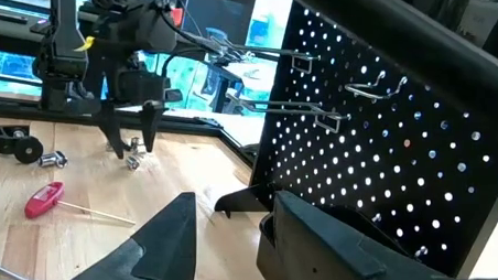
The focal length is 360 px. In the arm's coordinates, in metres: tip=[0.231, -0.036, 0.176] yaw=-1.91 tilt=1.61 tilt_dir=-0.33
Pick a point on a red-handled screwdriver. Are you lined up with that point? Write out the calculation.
Red-handled screwdriver: at (46, 197)
Where the gripper would land, going straight down: below the picture
Error right in the picture ~ -0.163 m
Error up in the picture ~ 0.286 m
Picture right, in the arm's axes = (cos(yaw), sin(yaw)) = (cos(-1.91), sin(-1.91)) = (-0.333, -0.943)
Picture up, in the arm's axes = (-sin(yaw), cos(yaw)) = (0.943, -0.333)
Move = error right * picture right + error up * picture up = -0.163 * (-0.333, -0.943) + 0.286 * (0.943, -0.333) = (0.324, 0.058) m
Goal = tip + move = (0.231, -0.036) + (0.324, 0.058) = (0.555, 0.022) m
Length of the move = sqrt(0.324**2 + 0.058**2) = 0.329 m
Lined up (within 0.02 m)? 0.329 >= 0.02, so no
